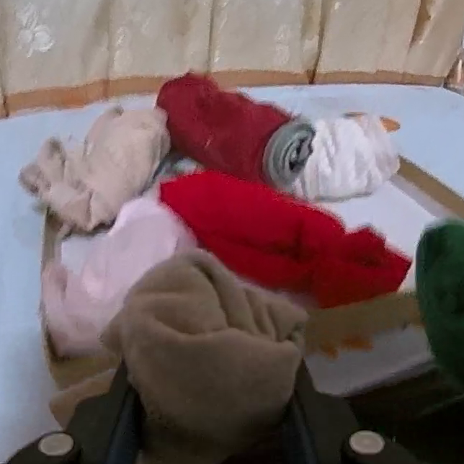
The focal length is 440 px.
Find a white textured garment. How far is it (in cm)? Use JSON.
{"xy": [354, 158], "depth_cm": 33.4}
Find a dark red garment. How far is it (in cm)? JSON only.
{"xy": [282, 243], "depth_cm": 24.5}
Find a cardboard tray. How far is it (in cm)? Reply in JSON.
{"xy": [354, 321], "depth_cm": 22.2}
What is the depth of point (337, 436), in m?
0.080
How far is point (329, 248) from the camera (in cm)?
23.3
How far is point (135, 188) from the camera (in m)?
0.313
